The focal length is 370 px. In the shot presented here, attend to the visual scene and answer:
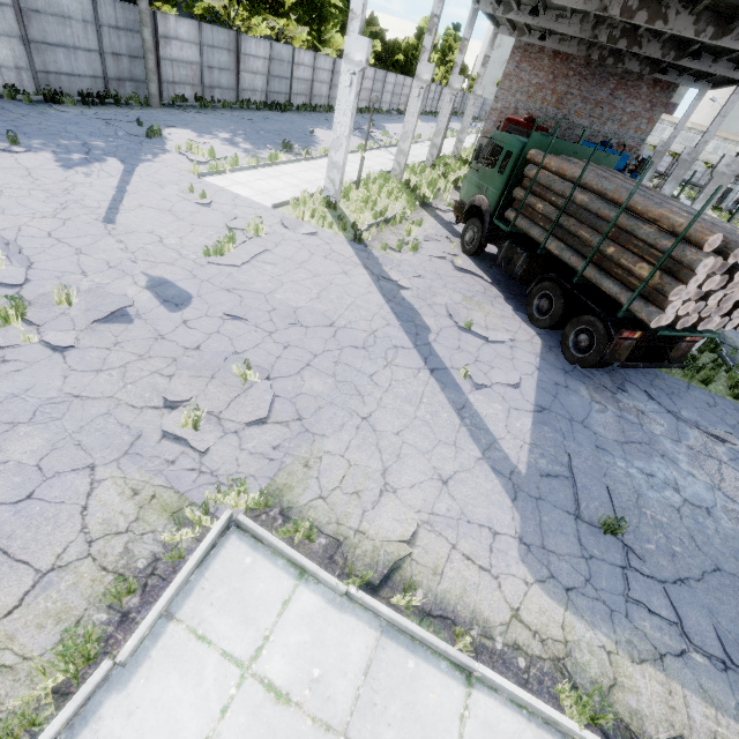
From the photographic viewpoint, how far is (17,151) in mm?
10773

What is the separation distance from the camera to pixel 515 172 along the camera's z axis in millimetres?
10461

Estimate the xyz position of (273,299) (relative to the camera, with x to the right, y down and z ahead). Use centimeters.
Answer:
(-213, -154, 815)

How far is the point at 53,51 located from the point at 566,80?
1121 inches

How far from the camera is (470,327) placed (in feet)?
29.6

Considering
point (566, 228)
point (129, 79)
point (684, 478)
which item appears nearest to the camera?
point (684, 478)

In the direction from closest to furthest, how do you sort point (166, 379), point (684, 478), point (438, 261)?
point (166, 379)
point (684, 478)
point (438, 261)

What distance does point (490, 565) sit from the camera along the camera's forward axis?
4727 millimetres

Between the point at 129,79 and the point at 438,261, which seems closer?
the point at 438,261

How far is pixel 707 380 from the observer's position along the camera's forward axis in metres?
9.88

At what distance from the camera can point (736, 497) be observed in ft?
22.4

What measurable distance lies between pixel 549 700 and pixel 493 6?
26785 mm

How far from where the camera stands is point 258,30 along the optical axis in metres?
25.2

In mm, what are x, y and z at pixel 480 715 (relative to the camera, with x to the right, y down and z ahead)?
(1075, 3338, 3566)

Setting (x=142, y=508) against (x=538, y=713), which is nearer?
(x=538, y=713)

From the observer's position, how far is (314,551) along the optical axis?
4.35 metres

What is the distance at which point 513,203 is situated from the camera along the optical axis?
11.1 meters

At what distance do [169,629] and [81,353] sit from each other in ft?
14.3

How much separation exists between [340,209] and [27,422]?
11.7m

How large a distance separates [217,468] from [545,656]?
4430 millimetres

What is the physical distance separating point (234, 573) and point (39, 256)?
7.54 meters

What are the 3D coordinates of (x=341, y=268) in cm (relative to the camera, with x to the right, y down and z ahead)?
(-77, -276, 1009)

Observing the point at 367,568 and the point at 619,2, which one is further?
the point at 619,2
